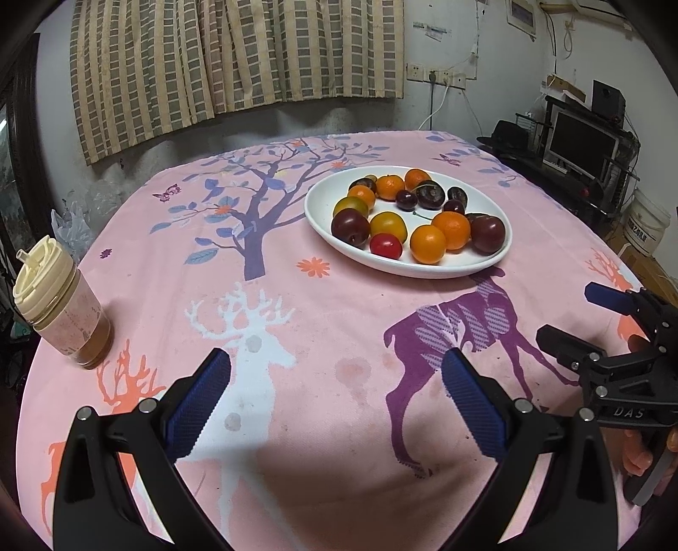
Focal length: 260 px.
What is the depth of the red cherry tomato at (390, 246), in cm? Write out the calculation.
Physical size ≈ 3.1 cm
Edge pixels: (370, 241), (402, 249)
Size in pixels = √((402 − 370)² + (249 − 241)²) = 33 px
Distance from the camera = focal length × physical size / size in pixels = 260 × 3.1 / 33 = 24.4 cm
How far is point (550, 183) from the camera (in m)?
0.773
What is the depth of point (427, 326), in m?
0.206
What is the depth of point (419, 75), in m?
0.885
